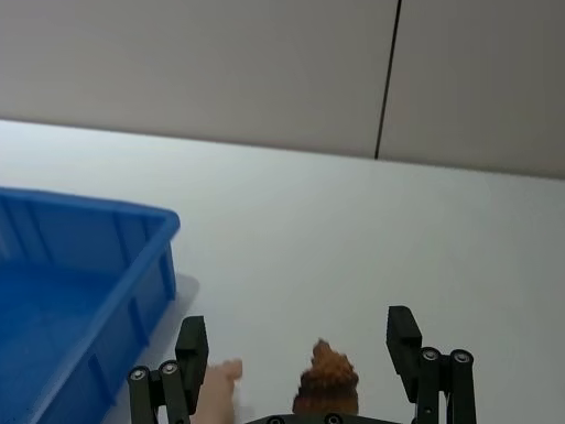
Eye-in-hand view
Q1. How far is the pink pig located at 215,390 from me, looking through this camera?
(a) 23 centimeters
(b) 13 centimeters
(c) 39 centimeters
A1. (a)

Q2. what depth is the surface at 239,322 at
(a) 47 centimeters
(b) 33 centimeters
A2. (b)

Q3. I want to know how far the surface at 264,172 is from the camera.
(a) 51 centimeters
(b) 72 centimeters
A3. (a)

